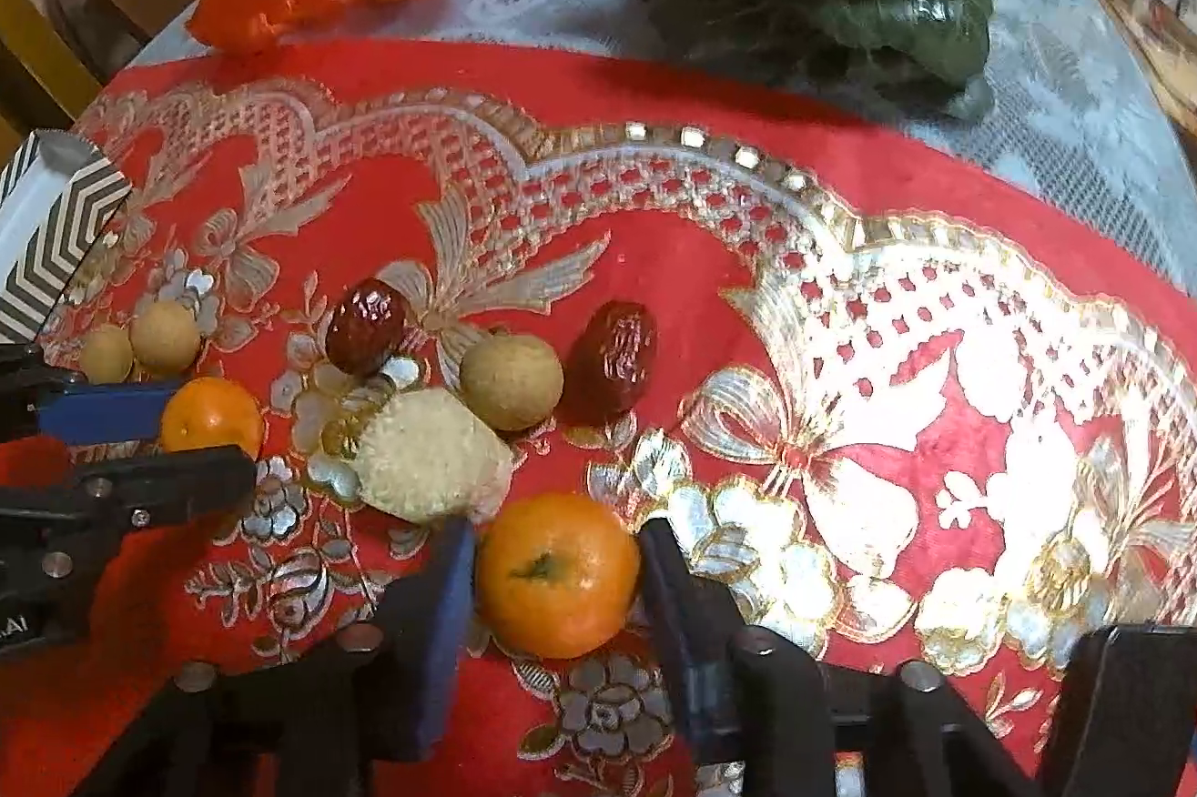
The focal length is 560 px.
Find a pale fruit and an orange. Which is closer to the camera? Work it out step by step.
Pale fruit: at (163, 331), depth ≈ 15.8 cm
Orange: at (558, 565), depth ≈ 10.0 cm
Comparison: 10.0 < 15.8
Closer: orange
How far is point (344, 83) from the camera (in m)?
0.225
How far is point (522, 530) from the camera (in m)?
0.106
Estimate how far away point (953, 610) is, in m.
0.104
